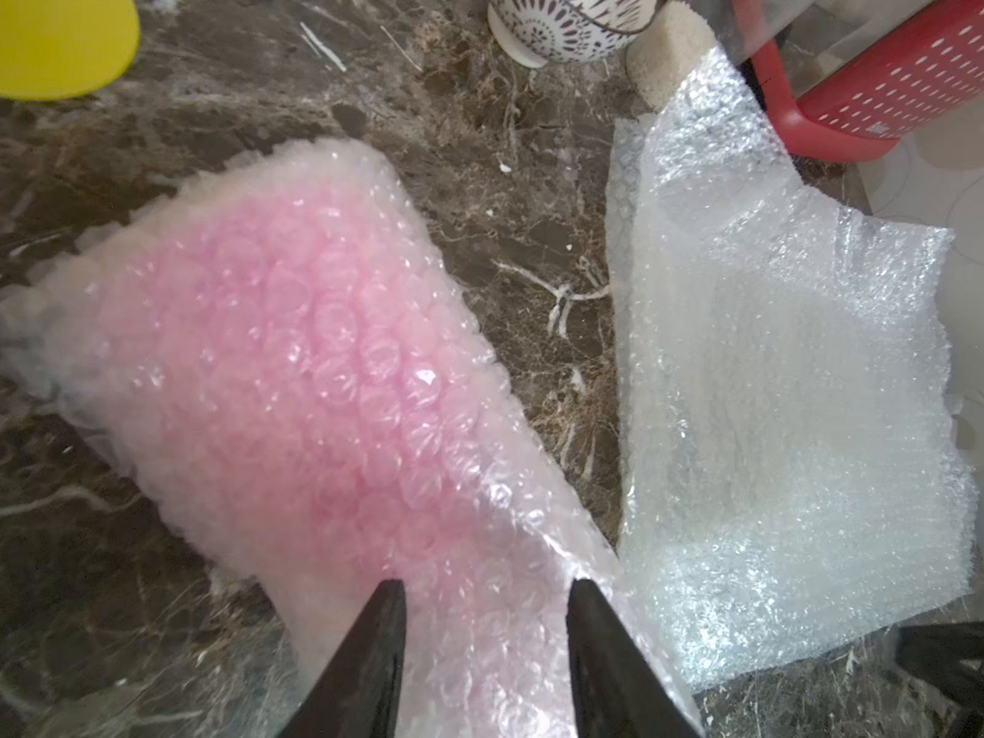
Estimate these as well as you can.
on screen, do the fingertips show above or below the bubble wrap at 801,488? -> below
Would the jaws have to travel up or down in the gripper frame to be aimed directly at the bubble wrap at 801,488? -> down
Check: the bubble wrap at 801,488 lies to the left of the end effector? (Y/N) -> N
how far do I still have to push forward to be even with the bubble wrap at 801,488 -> 16.0 cm
